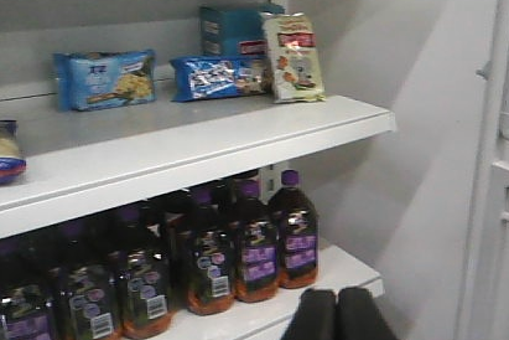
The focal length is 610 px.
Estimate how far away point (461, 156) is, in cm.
116.8
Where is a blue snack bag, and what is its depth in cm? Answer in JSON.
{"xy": [94, 81], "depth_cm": 95.0}
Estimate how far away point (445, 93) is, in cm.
116.1
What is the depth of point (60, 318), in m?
0.83
